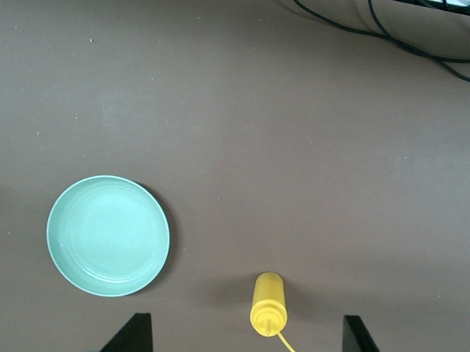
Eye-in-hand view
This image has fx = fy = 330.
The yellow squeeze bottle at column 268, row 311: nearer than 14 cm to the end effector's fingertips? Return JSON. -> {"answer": false}
